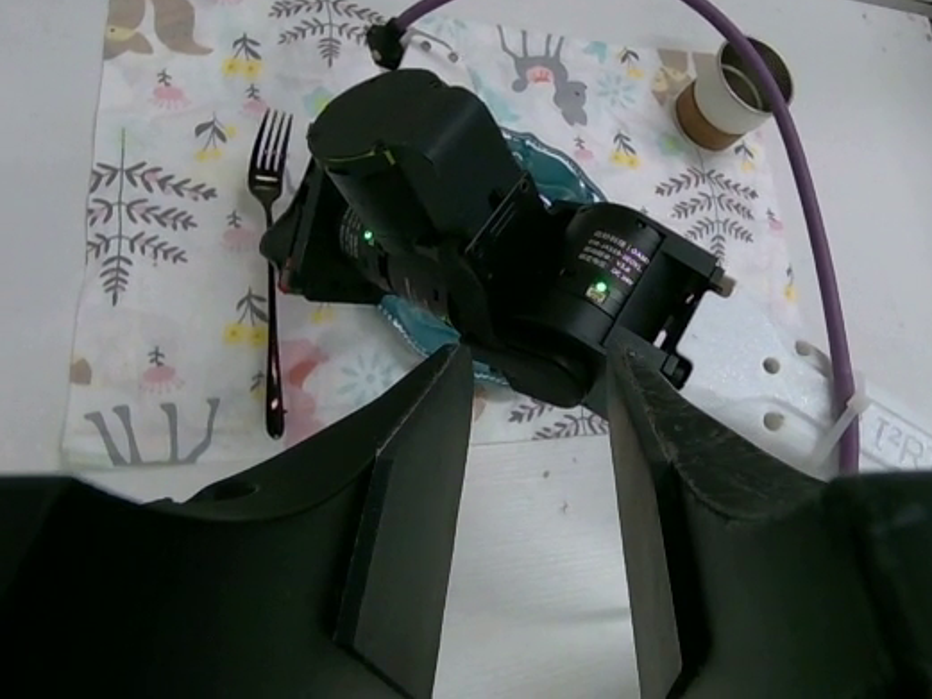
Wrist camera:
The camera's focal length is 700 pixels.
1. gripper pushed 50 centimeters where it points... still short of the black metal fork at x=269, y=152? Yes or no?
no
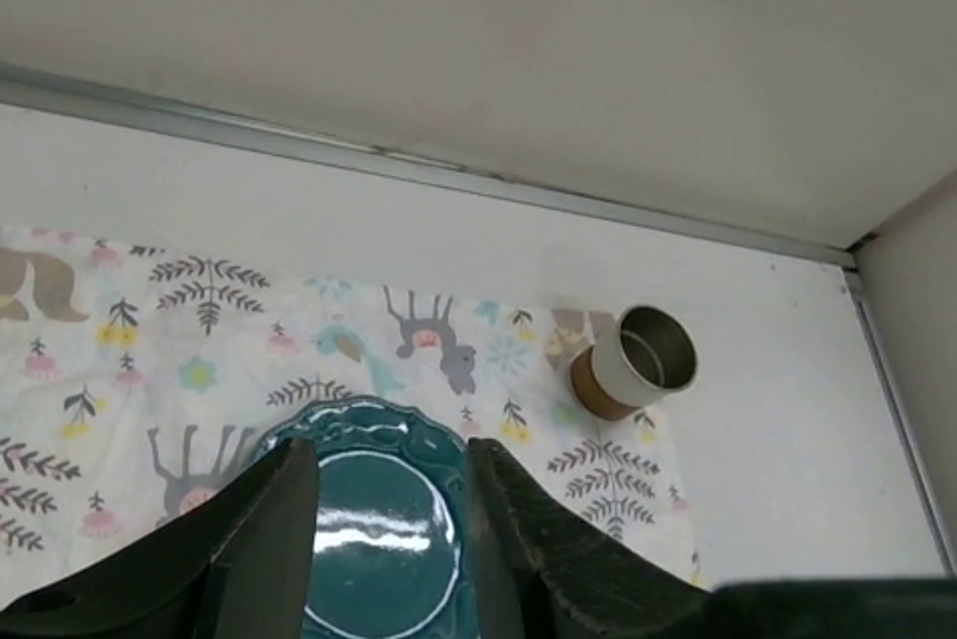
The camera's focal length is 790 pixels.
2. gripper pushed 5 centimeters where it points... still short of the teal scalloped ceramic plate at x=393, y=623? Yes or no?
yes
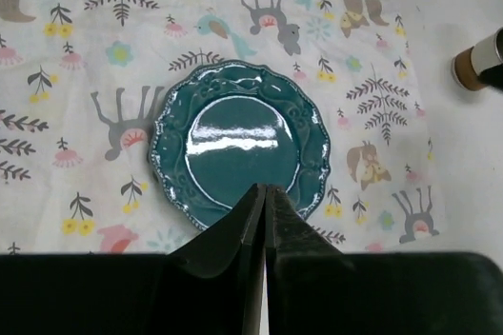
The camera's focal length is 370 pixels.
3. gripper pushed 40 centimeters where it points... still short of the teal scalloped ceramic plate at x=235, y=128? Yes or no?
no
